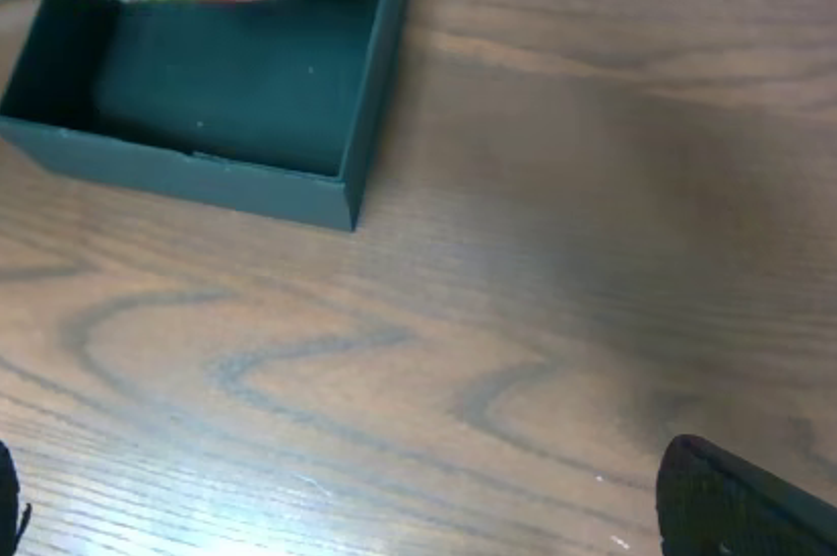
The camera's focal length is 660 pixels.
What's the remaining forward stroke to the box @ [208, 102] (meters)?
0.360
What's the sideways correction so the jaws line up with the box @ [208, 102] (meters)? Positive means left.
+0.080
